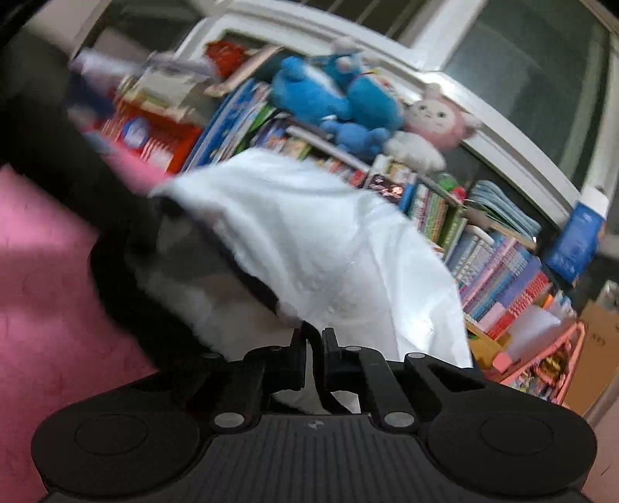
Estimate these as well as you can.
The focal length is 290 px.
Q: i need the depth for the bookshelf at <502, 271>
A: I'd say 57.1 cm.
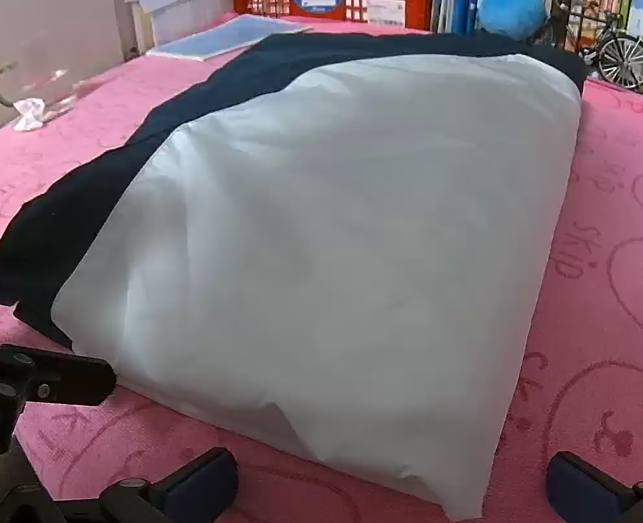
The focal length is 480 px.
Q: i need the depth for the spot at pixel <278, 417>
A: I'd say 13.8 cm.
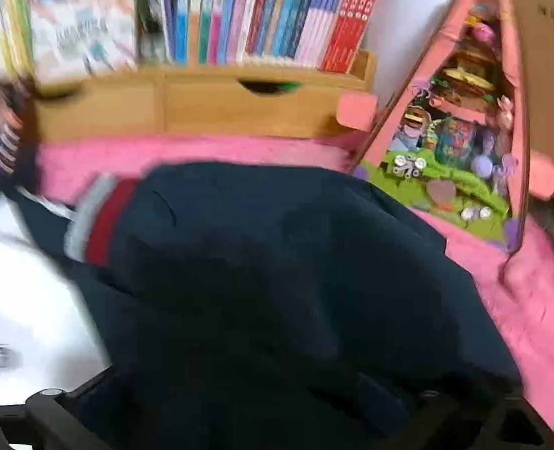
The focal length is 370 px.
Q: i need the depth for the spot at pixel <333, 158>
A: I'd say 40.8 cm.
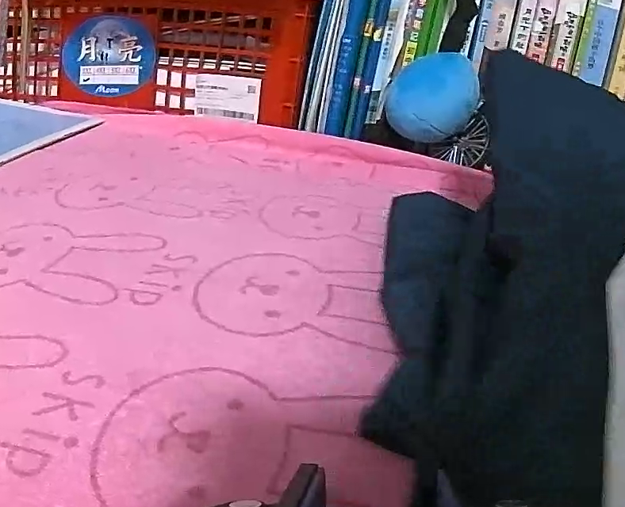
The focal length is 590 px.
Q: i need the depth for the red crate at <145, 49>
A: I'd say 48.4 cm.
